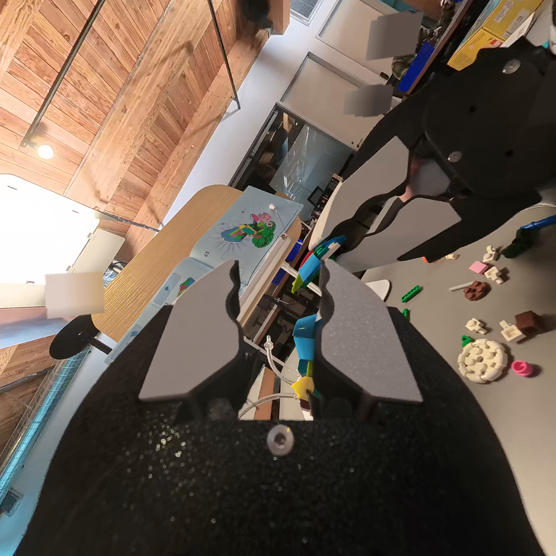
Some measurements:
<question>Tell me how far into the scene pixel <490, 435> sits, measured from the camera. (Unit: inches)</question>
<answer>Around 2.1 in.</answer>
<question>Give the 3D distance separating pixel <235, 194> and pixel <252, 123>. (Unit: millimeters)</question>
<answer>Around 4172 mm.</answer>
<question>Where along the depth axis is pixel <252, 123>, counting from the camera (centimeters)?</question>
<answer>It's roughly 387.2 cm from the lens.</answer>
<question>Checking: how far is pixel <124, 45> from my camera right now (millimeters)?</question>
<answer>I'd say 2389 mm.</answer>
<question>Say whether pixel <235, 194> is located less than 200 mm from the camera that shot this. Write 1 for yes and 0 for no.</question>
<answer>0</answer>
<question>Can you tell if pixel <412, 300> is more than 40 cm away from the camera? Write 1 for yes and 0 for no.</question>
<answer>0</answer>
